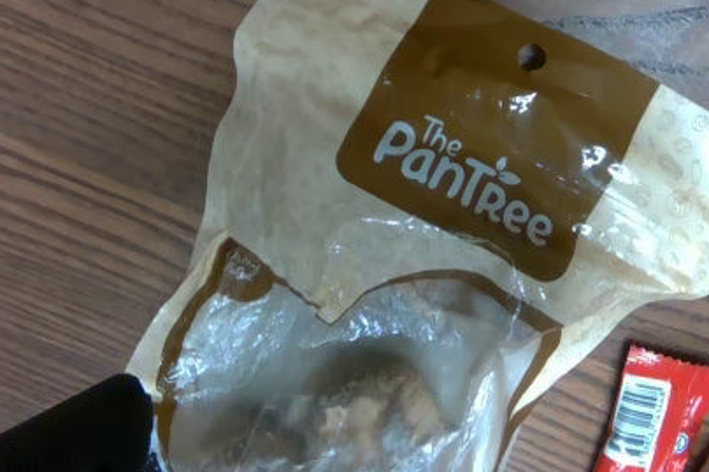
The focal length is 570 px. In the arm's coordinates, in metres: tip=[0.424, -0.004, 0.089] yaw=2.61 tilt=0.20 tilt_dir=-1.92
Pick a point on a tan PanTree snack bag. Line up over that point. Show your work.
Tan PanTree snack bag: pixel (476, 190)
Spot straight below the gripper: (445, 266)
Gap right in the image ~ 0.008 m
Gap up in the image ~ 0.022 m
Image right, in the arm's axes = (cos(yaw), sin(yaw)) = (cos(2.61), sin(2.61)) = (-0.862, 0.507)
Image up, in the arm's axes = (-sin(yaw), cos(yaw)) = (-0.507, -0.862)
Move = gap right * image right + gap up * image up = 0.008 * (-0.862, 0.507) + 0.022 * (-0.507, -0.862) = (-0.018, -0.015) m
New position = tip + move = (0.424, -0.004) + (-0.018, -0.015) = (0.406, -0.019) m
Distance to move = sqrt((-0.018)**2 + (-0.015)**2) = 0.023 m
Lined up already (within 0.02 m)? 0.023 >= 0.02, so no
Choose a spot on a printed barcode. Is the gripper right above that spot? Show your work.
Printed barcode: pixel (643, 397)
Spot straight below the gripper: (445, 266)
Gap right in the image ~ 0.065 m
Gap up in the image ~ -0.052 m
Image right, in the arm's axes = (cos(yaw), sin(yaw)) = (cos(2.61), sin(2.61)) = (-0.862, 0.507)
Image up, in the arm's axes = (-sin(yaw), cos(yaw)) = (-0.507, -0.862)
Move = gap right * image right + gap up * image up = 0.065 * (-0.862, 0.507) + (-0.052) * (-0.507, -0.862) = (-0.030, 0.078) m
New position = tip + move = (0.424, -0.004) + (-0.030, 0.078) = (0.394, 0.074) m
Distance to move = sqrt((-0.030)**2 + 0.078**2) = 0.084 m
Lined up (within 0.02 m)? 0.084 >= 0.02, so no
